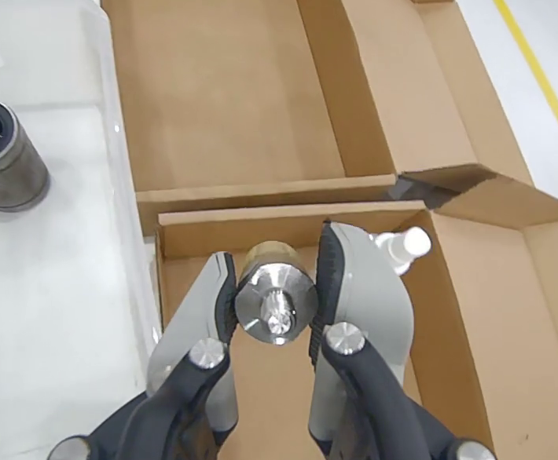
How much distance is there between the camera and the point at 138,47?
1.204 feet

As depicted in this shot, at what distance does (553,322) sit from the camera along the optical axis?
0.398 meters

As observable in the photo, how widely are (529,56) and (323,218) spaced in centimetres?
198.4

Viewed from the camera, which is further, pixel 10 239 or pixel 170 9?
pixel 170 9

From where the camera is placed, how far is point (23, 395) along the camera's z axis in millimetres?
250

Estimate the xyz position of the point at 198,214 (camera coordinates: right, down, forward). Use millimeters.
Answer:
(-55, -10, 254)

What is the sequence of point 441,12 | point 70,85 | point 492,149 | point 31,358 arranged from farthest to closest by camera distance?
1. point 441,12
2. point 492,149
3. point 70,85
4. point 31,358

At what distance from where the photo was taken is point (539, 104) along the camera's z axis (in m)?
1.596

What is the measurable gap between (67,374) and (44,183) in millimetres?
145

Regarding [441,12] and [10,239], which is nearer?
[10,239]

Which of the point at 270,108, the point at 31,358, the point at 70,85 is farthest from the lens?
the point at 270,108

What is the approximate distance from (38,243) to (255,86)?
0.243 meters

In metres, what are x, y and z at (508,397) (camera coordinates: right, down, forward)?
(0.183, 0.134, 0.281)

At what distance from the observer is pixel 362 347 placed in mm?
84

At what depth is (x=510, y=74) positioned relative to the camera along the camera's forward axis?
1.600 m

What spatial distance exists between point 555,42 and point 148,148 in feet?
7.631

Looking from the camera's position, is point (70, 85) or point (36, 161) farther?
point (70, 85)

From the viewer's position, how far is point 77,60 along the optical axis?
11.56 inches

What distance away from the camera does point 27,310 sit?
10.59 inches

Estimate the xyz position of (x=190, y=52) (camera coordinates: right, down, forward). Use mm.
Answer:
(-89, -174, 380)

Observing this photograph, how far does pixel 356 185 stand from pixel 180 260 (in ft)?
0.502

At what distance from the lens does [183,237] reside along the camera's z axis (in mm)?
273

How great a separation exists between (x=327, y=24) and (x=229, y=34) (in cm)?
10.1
